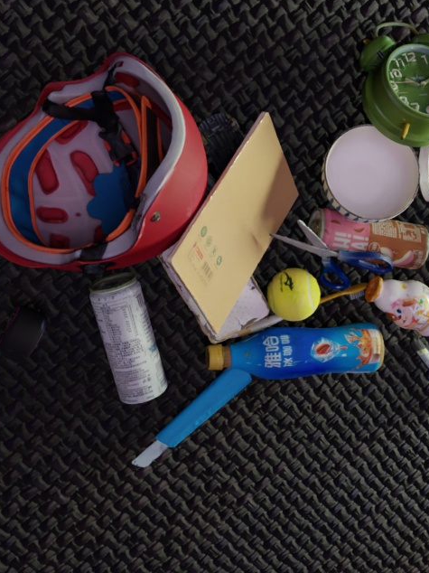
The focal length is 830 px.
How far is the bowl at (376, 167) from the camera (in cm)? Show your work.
Edges: (369, 124), (369, 222)
True size ~ 11.7 cm
Size in the image = 222 - 124 = 98 px
Depth = focal length * true size / size in the image = 830 * 11.7 / 98 = 99.1 cm
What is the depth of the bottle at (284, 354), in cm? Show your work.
Edges: (207, 356), (384, 348)
True size ~ 22.1 cm
Size in the image = sqrt((384 - 207)**2 + (356 - 348)**2) = 177 px
Depth = focal length * true size / size in the image = 830 * 22.1 / 177 = 103.6 cm
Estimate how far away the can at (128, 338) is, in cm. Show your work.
Edges: (110, 275), (147, 402)
True size ~ 15.4 cm
Size in the image = sqrt((147 - 110)**2 + (402 - 275)**2) = 132 px
Depth = focal length * true size / size in the image = 830 * 15.4 / 132 = 96.8 cm
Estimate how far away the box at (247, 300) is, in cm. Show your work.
Edges: (175, 244), (233, 336)
True size ~ 12.9 cm
Size in the image = sqrt((233 - 175)**2 + (336 - 244)**2) = 109 px
Depth = focal length * true size / size in the image = 830 * 12.9 / 109 = 98.2 cm
